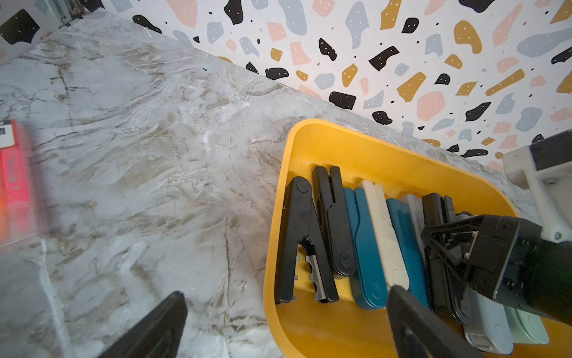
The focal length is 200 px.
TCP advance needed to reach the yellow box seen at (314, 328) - 2 in
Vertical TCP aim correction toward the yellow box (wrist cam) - Down
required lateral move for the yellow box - Right
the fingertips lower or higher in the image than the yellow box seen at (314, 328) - Higher
